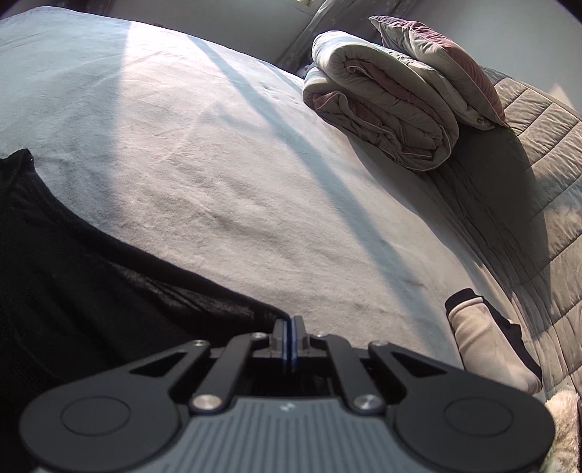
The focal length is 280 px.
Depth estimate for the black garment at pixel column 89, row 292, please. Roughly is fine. 119 mm
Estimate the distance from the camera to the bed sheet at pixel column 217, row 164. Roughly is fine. 279 mm
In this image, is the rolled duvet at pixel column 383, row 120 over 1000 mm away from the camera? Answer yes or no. no
